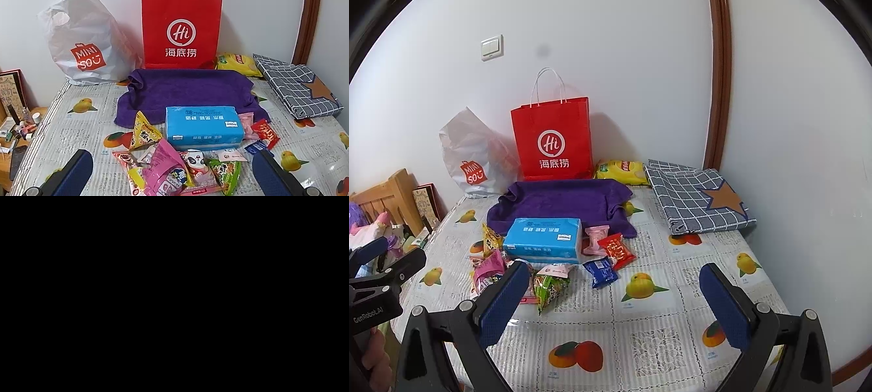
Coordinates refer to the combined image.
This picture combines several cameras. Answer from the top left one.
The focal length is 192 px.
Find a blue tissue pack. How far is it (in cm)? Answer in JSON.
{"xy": [204, 126], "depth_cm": 36.5}
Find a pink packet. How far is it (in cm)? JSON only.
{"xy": [162, 179], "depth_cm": 26.9}
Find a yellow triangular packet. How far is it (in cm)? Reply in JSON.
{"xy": [143, 134], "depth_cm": 35.6}
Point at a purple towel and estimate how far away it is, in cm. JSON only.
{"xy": [188, 92], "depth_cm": 55.6}
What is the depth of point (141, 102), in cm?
51.0
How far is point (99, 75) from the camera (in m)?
0.563
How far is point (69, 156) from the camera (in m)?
0.356
